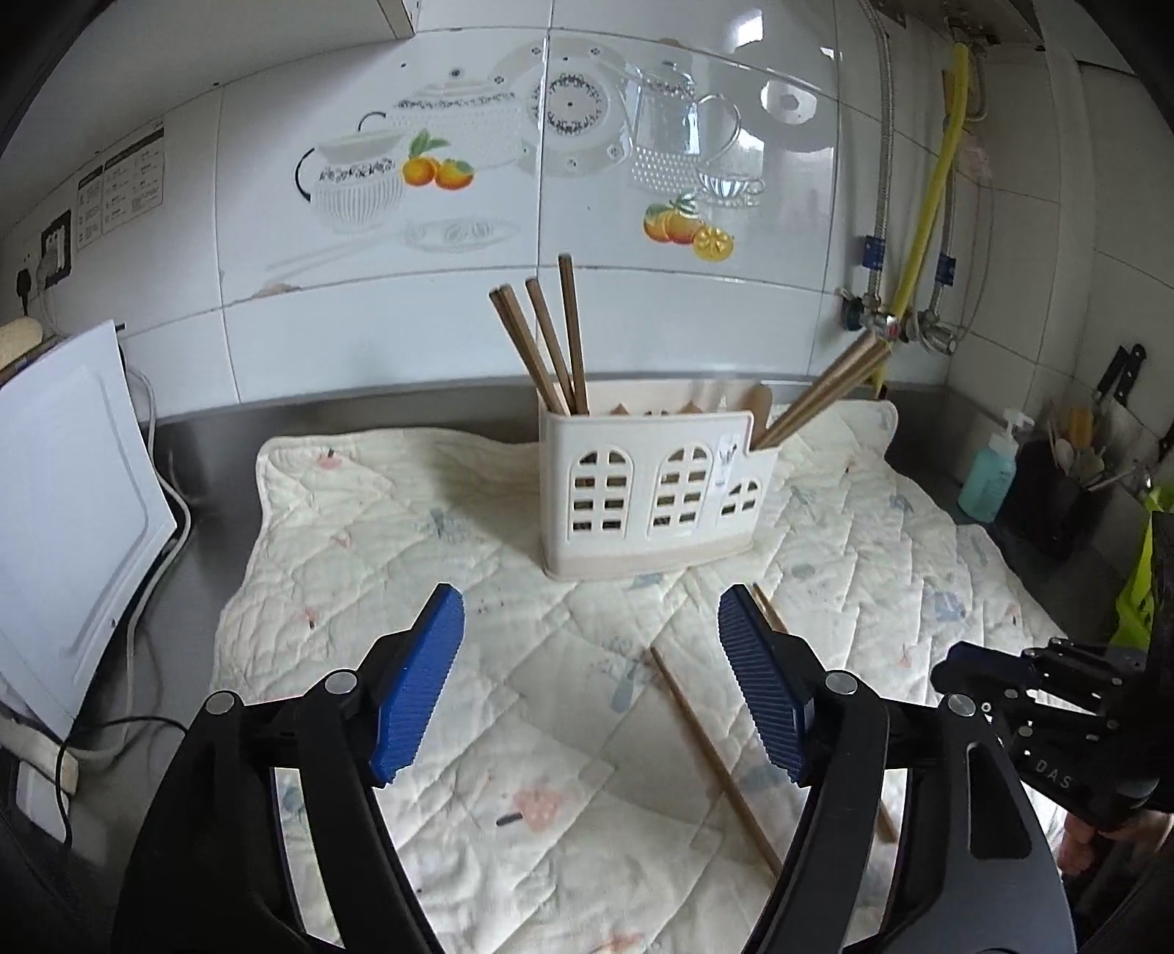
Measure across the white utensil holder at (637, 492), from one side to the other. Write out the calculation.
Physical size ≈ 15.7 cm
Edge pixels: (658, 381), (660, 571)
Size in pixels = √((660 − 658)² + (571 − 381)²) = 190 px
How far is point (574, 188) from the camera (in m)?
0.356
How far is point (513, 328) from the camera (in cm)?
23.8
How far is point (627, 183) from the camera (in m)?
0.362
